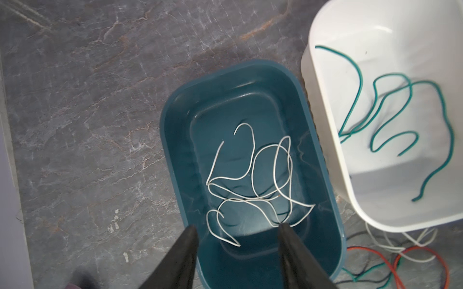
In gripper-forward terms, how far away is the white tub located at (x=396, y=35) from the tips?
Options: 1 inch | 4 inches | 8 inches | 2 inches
8 inches
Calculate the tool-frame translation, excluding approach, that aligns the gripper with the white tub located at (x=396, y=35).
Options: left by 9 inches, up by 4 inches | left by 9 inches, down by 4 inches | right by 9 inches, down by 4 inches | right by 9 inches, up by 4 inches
right by 9 inches, up by 4 inches
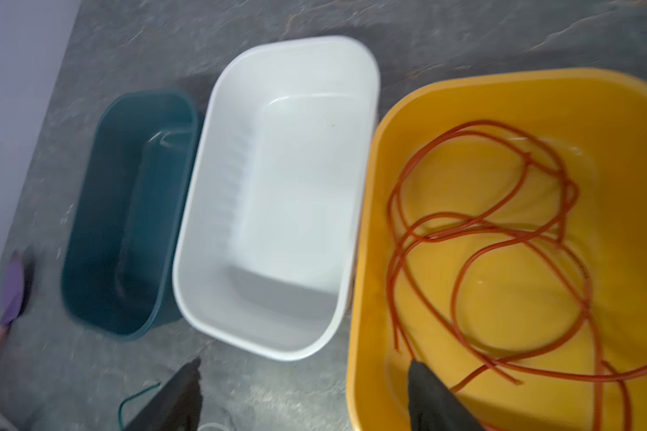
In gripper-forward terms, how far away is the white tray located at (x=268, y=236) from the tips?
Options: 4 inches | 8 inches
8 inches
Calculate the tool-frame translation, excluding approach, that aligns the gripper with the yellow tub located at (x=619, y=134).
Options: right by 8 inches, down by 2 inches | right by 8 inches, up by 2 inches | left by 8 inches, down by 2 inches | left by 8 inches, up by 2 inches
right by 8 inches, up by 2 inches
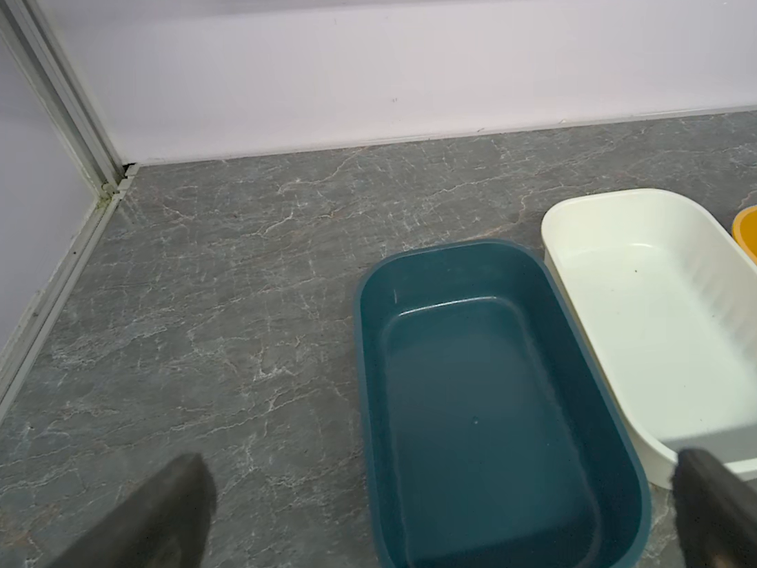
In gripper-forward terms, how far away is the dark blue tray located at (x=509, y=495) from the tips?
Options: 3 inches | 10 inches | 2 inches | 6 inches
6 inches
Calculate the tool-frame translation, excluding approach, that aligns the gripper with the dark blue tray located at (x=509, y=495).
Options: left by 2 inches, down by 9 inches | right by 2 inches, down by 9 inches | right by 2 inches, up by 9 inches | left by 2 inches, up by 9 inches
right by 2 inches, down by 9 inches
